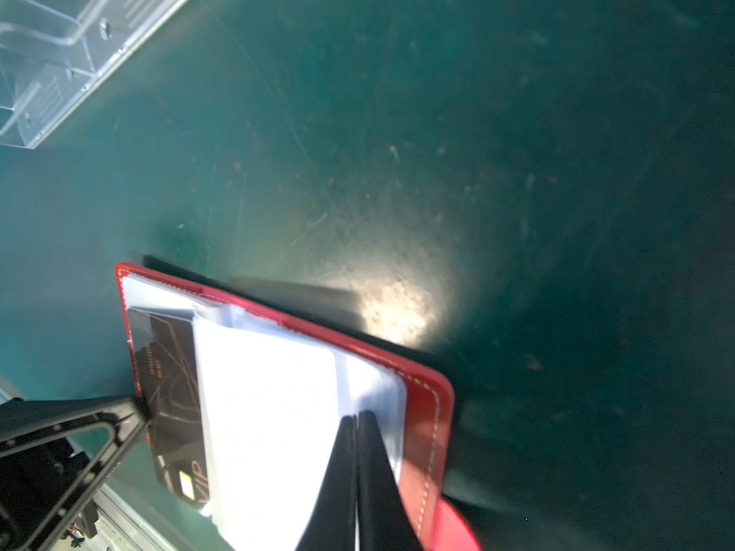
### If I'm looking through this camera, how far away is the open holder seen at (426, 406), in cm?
8.8 cm

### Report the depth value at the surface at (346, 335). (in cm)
9.9 cm

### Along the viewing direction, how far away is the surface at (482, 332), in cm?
8.0 cm

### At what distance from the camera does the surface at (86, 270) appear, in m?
0.171 m

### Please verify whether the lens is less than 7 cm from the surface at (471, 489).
no

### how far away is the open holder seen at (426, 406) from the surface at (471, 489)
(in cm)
2.8 cm

